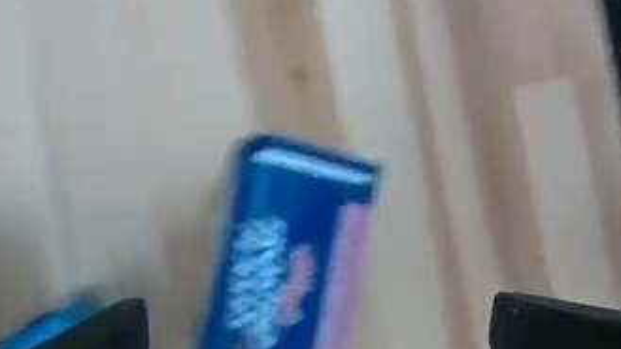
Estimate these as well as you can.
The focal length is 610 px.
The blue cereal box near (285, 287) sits 5 cm from the gripper's fingertips.
